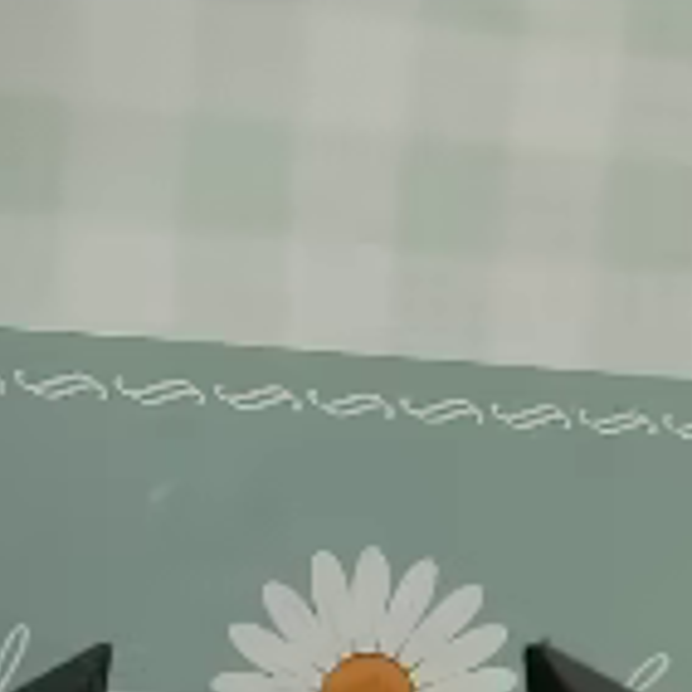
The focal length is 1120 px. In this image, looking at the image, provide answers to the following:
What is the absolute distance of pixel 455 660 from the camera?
1.413 ft

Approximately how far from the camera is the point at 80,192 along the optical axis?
39.9 centimetres

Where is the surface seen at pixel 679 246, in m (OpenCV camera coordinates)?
(0.129, -0.038, 0.444)

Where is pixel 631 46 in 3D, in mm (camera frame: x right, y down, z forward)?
(107, -112, 438)

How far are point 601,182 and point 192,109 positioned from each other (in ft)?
0.513

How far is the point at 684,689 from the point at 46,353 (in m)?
0.287

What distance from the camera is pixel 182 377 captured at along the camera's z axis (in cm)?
40.8

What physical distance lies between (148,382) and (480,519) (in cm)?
13.7

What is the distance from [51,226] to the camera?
0.397m

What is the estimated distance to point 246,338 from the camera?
412 millimetres

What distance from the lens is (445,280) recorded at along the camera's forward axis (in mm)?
426

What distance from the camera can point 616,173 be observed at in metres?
0.438

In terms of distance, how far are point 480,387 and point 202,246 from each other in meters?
0.117

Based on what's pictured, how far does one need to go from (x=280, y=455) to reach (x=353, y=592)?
6.0 centimetres

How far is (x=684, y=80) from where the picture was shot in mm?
443

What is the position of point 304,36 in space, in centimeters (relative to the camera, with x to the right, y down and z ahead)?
(-1.5, -11.0, 41.3)

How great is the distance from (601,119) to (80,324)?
20.9cm

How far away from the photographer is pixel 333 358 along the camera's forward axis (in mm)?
418
